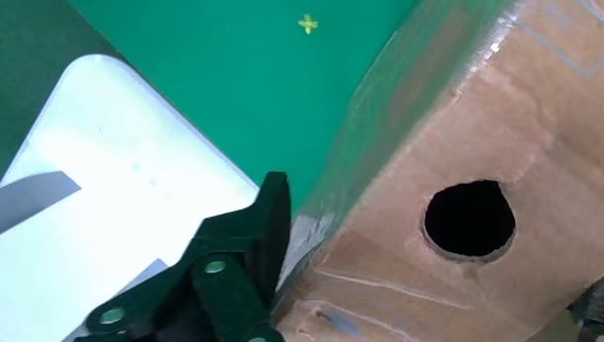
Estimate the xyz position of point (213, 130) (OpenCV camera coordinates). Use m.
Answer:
(-0.067, -0.031, 0.425)

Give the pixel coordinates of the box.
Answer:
(590, 82)

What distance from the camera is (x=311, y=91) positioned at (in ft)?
1.24

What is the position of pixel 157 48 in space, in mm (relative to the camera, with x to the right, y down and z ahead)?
(-106, -92, 416)

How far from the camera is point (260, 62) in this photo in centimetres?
38.5

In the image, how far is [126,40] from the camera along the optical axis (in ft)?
1.39

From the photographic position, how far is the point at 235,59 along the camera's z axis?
39.2cm

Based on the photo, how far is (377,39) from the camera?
1.124 ft

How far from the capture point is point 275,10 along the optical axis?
1.192ft

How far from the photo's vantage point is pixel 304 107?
1.267ft

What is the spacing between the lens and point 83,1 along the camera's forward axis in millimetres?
426
